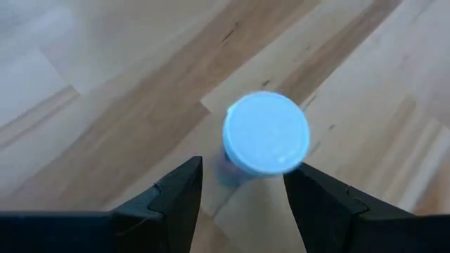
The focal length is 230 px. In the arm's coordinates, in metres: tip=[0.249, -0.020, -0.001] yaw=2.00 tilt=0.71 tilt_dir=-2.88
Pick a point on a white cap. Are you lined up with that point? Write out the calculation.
White cap: pixel (266, 133)
Going straight down, the gripper lands at: (247, 168)
Gap right in the image ≈ -0.005 m, ignoring height (the point only appears right of the landing spot because of the viewpoint)
Gap up in the image ≈ 0.002 m
Image right, in the arm's axes = (cos(yaw), sin(yaw)) = (cos(2.00), sin(2.00)) = (-0.416, 0.909)
Image up, in the arm's axes = (-sin(yaw), cos(yaw)) = (-0.909, -0.416)
Move = gap right * image right + gap up * image up = -0.005 * (-0.416, 0.909) + 0.002 * (-0.909, -0.416) = (0.000, -0.005) m
New position = tip + move = (0.249, -0.020) + (0.000, -0.005) = (0.249, -0.025) m
Length of the move = sqrt(0.000^2 + (-0.005)^2) = 0.005 m
Lined up (within 0.02 m)? 0.005 < 0.02, so yes
